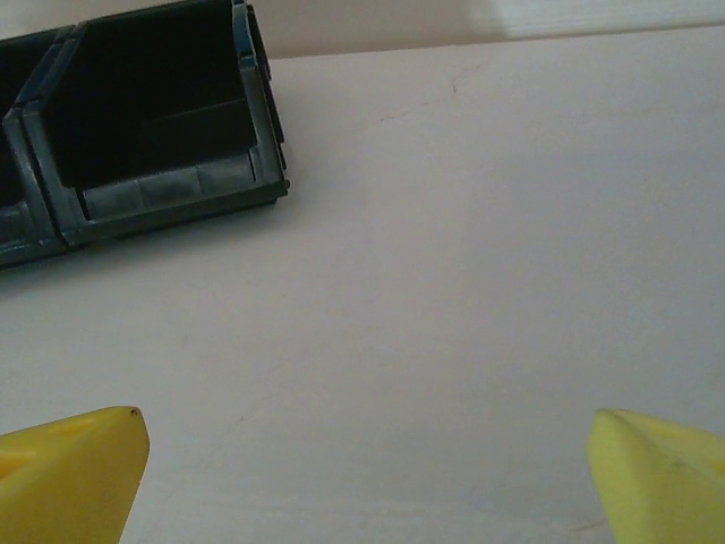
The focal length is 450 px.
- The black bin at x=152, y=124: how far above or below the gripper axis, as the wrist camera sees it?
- The vertical component of the black bin at x=152, y=124's offset from the gripper axis, in the wrist image, is 19 millimeters up.
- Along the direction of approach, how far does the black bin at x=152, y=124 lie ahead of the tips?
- In the pointing direction, the distance still to close between the jaws and the black bin at x=152, y=124 is 300 millimeters.
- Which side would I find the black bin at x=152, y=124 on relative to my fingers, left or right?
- From the hand's current position, the black bin at x=152, y=124 is to the left.
